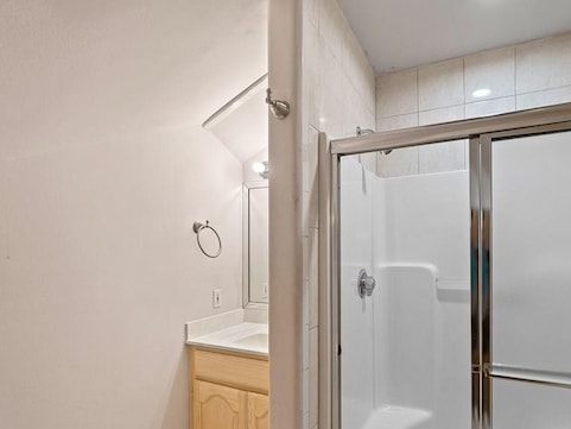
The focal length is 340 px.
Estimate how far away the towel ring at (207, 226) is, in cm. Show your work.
Opposite edges: (201, 221), (215, 258)
Actual size ≈ 24.6 cm
Size in pixels = √((215 − 201)² + (258 − 221)²) = 40 px
Depth = focal length × actual size / size in pixels = 340 × 24.6 / 40 = 209.1 cm
